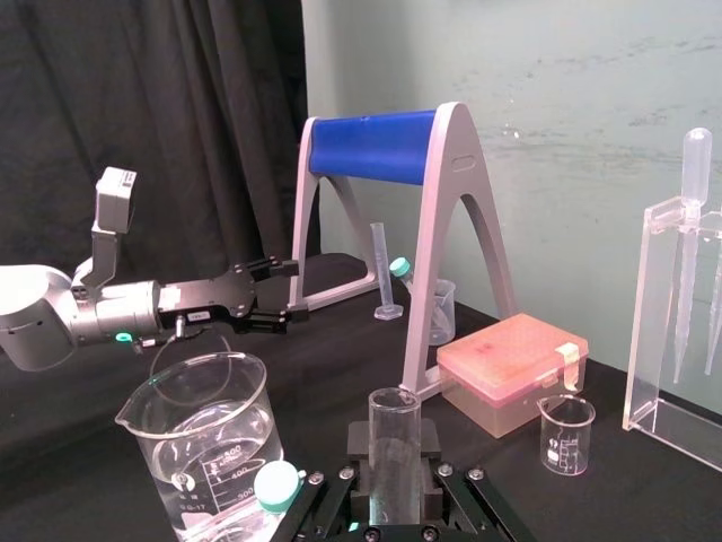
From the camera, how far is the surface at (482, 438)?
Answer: around 15.3 inches
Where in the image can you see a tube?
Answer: (395, 424)
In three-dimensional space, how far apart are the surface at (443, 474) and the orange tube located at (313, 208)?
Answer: not in this picture
